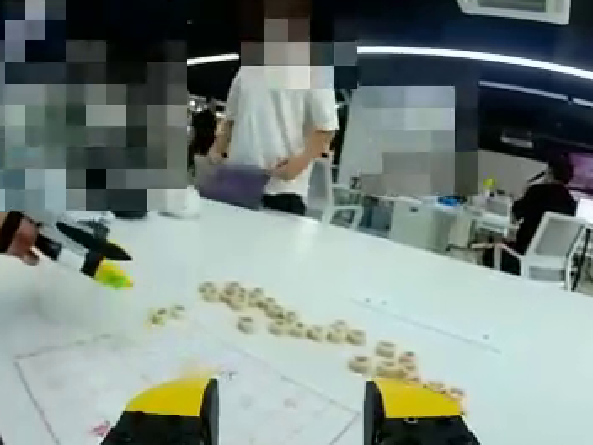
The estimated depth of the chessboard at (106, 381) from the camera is 29.2 cm.
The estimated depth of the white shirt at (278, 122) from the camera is 143.0 cm.
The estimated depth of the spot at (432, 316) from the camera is 59.8 cm.
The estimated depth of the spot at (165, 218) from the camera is 99.7 cm.
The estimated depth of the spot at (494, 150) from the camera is 499.1 cm.
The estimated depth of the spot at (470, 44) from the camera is 324.3 cm.
